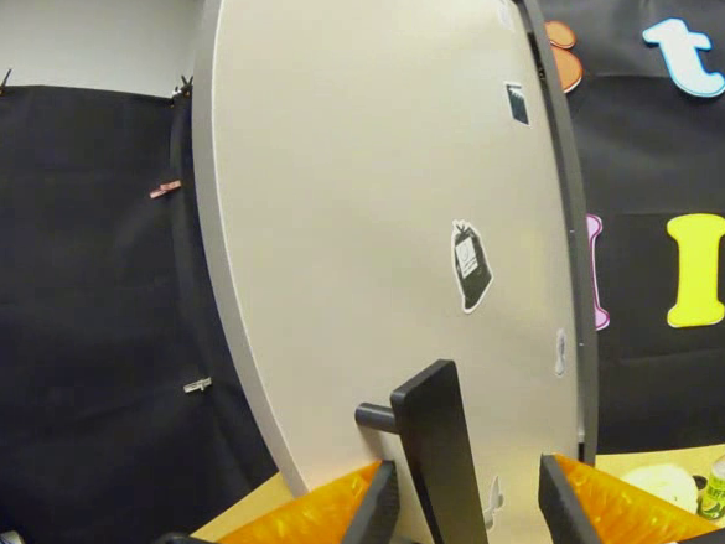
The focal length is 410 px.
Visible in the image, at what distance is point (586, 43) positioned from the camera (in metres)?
0.69

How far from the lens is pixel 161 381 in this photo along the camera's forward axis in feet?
3.50

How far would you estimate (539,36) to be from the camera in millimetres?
335

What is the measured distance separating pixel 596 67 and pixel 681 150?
0.29 m

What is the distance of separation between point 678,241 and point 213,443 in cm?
144.9

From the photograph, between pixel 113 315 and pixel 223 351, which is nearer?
pixel 113 315

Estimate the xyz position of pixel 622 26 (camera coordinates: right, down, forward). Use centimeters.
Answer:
(54.3, -68.3, 63.1)

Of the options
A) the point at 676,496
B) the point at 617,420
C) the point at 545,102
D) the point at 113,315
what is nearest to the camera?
the point at 545,102

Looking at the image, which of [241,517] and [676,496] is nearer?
[676,496]

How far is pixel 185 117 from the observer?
1.19 metres

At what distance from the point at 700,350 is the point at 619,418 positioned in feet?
0.95

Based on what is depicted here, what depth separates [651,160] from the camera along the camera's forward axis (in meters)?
0.68

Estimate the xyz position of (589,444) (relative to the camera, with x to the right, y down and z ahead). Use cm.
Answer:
(24.9, 22.9, 37.2)

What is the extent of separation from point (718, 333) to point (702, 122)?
22.63 inches

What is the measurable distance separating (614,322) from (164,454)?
1.30 meters

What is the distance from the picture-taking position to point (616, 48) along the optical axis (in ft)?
2.15

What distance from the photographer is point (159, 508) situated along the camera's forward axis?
0.92 meters

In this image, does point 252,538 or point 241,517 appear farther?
point 241,517

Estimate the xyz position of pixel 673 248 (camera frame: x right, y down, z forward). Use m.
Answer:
(0.663, -0.071, 0.691)

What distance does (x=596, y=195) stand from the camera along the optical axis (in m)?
0.76

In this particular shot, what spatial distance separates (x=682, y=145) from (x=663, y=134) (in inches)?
2.00

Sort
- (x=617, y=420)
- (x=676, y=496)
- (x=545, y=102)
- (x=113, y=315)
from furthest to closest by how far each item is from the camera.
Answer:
(x=113, y=315) → (x=617, y=420) → (x=676, y=496) → (x=545, y=102)

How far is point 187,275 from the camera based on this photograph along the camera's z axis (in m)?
1.19
